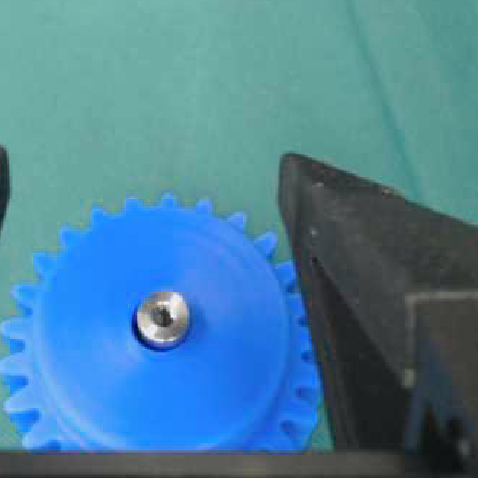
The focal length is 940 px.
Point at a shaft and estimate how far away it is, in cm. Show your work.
Position in the image: (161, 316)
Endpoints: (132, 321), (191, 321)
Size in the image = 191 − 132 = 59 px
Physical size ≈ 1.3 cm
Distance = focal length × physical size ÷ size in the image = 940 × 1.3 ÷ 59 = 20.7 cm
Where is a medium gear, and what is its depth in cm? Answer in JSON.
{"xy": [164, 353], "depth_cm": 21.0}
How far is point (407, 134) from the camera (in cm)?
28.5
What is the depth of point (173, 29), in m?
0.31
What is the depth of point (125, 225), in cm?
22.7
